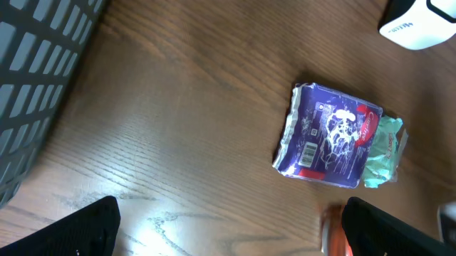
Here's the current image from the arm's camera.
gap fingertips the pale green packet at pixel (385, 153): 0.35 m
the purple foil packet at pixel (331, 124) distance from fingertips: 0.25 m
